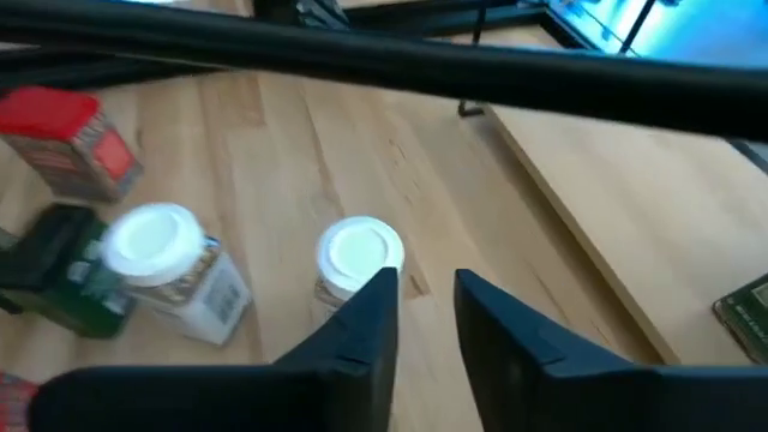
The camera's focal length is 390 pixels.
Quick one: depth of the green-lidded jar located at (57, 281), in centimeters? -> It's 21.7 centimeters away.
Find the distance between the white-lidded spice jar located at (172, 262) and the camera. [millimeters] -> I'd say 194 millimeters.
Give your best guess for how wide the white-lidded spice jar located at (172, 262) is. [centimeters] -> Looks like 5.1 centimeters.
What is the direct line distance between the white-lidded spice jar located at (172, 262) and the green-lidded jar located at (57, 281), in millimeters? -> Roughly 84 millimeters.
